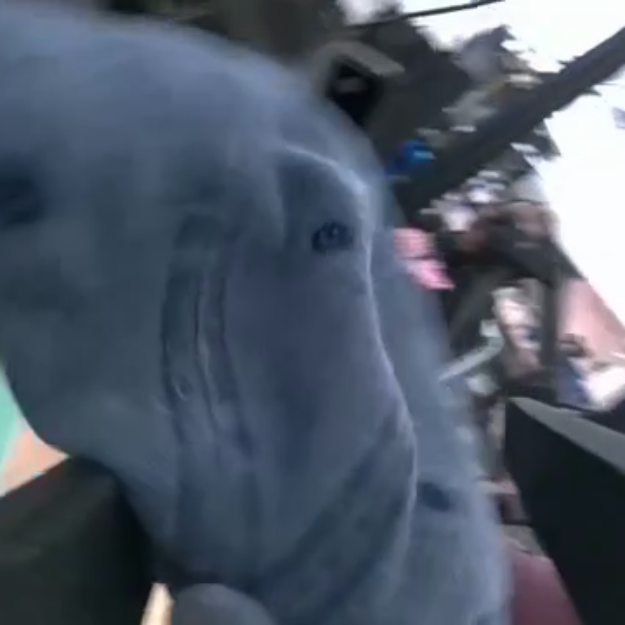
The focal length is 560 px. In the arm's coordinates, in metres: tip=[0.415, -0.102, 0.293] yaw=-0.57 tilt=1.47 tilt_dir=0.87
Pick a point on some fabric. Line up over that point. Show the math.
Fabric: at (103, 157)
Spot straight below the gripper: left of the image
Offset right in the image ≈ -0.064 m, ignoring height (the point only appears right of the landing spot because of the viewpoint)
Offset up in the image ≈ -0.003 m
Image right, in the arm's axes = (cos(yaw), sin(yaw)) = (cos(-0.57), sin(-0.57)) = (0.842, -0.540)
Image up, in the arm's axes = (-sin(yaw), cos(yaw)) = (0.540, 0.842)
Move = offset right × image right + offset up × image up = -0.064 × (0.842, -0.540) + (-0.003) × (0.540, 0.842) = (-0.056, 0.032) m
Goal = tip + move = (0.415, -0.102) + (-0.056, 0.032) = (0.359, -0.070) m
Length of the move = √((-0.056)² + 0.032²) = 0.064 m
Already lined up (within 0.02 m)? 0.064 ≥ 0.02, so no
